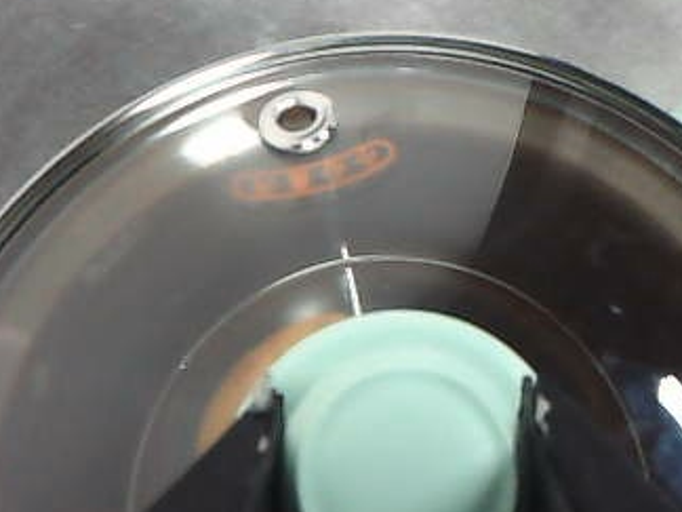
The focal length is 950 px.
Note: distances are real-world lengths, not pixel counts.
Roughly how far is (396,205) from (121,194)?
50 millimetres

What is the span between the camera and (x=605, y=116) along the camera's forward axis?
0.568 ft

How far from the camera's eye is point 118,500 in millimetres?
174

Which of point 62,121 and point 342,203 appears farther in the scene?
point 62,121

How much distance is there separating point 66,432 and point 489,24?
219 millimetres

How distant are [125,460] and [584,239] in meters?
0.09

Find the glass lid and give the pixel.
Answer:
(118, 293)

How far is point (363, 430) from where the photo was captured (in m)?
0.11

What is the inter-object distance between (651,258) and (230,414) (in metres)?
0.08

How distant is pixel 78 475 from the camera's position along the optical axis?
0.17 metres

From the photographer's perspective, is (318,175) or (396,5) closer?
(318,175)

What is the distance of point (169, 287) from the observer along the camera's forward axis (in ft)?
0.57

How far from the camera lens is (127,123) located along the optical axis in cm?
16.6

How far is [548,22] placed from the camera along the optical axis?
12.95 inches

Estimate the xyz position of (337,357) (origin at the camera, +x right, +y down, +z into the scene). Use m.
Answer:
(0.000, 0.012, 0.117)

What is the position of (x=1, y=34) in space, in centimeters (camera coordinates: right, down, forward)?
(-11.6, -7.6, 33.3)

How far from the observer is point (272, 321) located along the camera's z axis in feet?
0.59
